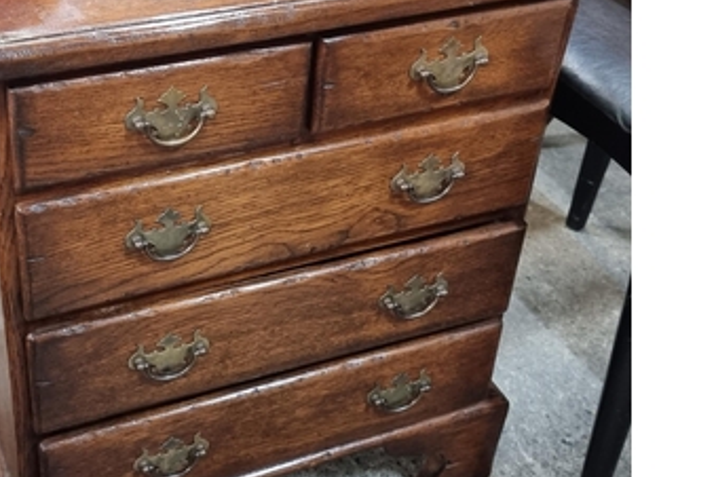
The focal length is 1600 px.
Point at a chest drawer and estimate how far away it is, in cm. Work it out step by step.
Position in the image: (271, 207)
Edge pixels: (22, 266), (537, 148)
Apparent span = sqrt((537 - 22)**2 + (266 - 148)**2) = 528 px
Actual span ~ 39.7 cm
Distance from the camera = focal length * actual span / apparent span = 1600 * 39.7 / 528 = 120.3 cm
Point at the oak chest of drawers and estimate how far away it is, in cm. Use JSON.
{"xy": [229, 174], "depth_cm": 116.6}
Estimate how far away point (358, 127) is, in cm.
120.1
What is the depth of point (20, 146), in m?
1.082
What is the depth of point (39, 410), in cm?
122.9
